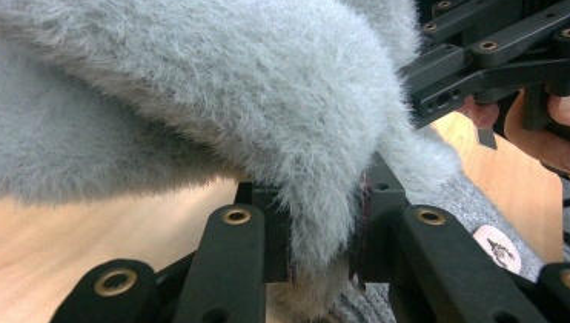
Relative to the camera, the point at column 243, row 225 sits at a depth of 0.071 metres.
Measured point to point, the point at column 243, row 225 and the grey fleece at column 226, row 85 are 0.032 metres apart.
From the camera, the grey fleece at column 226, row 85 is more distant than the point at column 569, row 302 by 0.025 metres.
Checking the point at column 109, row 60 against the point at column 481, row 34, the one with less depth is the point at column 109, row 60.
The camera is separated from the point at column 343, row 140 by 0.082 metres.
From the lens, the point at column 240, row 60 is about 0.077 metres away.
